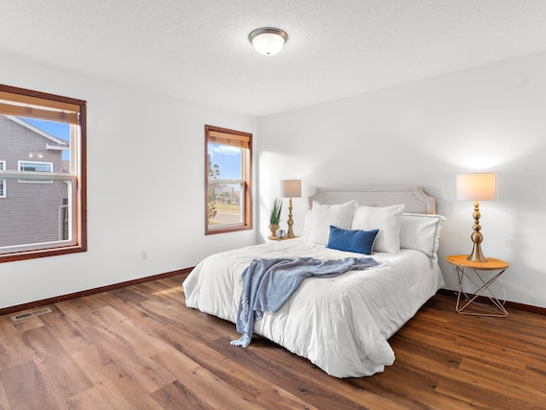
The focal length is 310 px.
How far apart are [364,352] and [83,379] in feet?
5.94

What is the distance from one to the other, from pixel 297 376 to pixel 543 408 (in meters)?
1.35

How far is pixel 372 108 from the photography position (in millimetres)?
4148

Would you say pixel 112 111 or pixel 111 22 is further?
pixel 112 111

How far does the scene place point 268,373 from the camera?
2.05m

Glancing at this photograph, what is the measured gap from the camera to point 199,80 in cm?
373

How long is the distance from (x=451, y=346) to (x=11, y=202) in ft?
14.0

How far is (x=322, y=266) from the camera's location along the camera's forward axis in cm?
263

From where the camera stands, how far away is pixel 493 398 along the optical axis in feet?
5.89

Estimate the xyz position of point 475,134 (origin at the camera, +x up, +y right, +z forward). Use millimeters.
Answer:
(756, 2183, 3399)

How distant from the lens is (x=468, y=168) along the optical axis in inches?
136

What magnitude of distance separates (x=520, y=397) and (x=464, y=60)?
118 inches

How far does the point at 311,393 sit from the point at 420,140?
3104 millimetres

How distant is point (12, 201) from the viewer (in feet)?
10.4

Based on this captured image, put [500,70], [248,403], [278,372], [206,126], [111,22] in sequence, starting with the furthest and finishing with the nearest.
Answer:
[206,126] > [500,70] > [111,22] > [278,372] > [248,403]

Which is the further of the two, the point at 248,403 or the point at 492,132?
the point at 492,132

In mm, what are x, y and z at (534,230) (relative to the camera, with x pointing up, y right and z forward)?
(-254, 2566, 3091)

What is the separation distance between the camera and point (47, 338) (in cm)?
254

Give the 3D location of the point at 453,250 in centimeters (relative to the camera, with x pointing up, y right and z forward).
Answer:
(-51, 205, 357)

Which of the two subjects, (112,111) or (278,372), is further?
(112,111)

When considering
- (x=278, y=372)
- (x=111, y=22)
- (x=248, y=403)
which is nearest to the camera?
(x=248, y=403)

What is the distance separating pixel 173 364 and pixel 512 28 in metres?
3.71

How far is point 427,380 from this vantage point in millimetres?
1965
